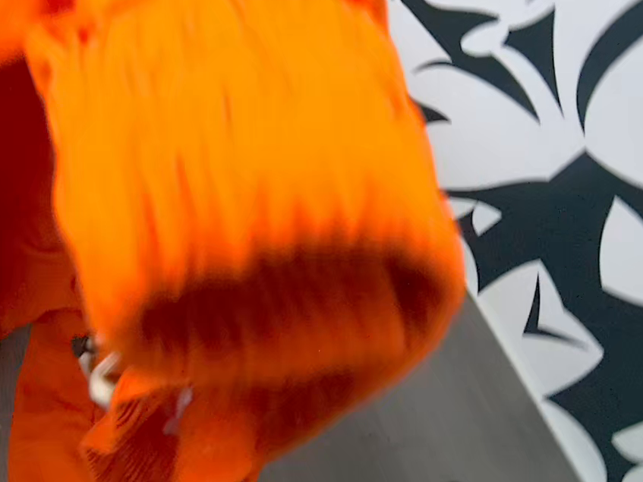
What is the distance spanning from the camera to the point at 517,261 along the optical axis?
62.5 centimetres

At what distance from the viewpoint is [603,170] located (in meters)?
0.560

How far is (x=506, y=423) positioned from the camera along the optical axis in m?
0.525

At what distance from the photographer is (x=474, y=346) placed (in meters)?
0.566

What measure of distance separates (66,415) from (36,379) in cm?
3.1

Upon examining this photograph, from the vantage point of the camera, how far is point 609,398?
0.561m

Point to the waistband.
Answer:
(246, 152)

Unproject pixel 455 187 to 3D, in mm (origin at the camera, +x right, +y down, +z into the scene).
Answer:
(165, -65, 679)

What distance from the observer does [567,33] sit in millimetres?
578

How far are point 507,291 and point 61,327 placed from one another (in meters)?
0.494

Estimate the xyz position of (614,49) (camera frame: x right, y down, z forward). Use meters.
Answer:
(0.286, -0.180, 0.548)

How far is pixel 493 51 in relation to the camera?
63.7 cm

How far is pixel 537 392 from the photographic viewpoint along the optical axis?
0.588 meters
